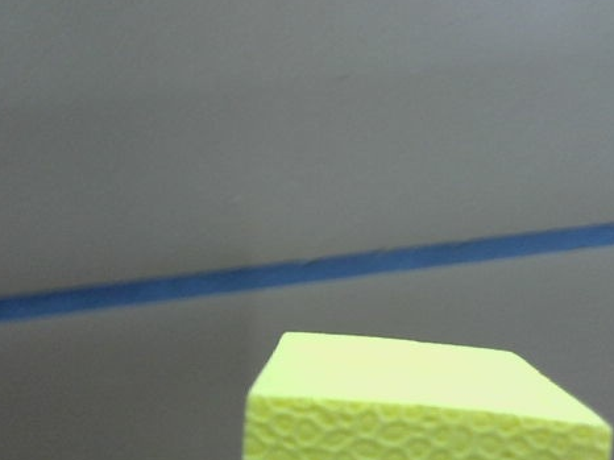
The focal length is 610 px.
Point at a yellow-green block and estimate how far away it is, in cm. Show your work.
Location: (380, 439)
Edge pixels: (245, 436), (610, 436)
Apparent span = 610 - 245 = 365 px
Real span ≈ 6.7 cm
Distance = focal length × real span / apparent span = 610 × 6.7 / 365 = 11.2 cm
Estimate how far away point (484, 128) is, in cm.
26.9
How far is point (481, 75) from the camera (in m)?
0.272
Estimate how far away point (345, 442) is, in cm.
11.3
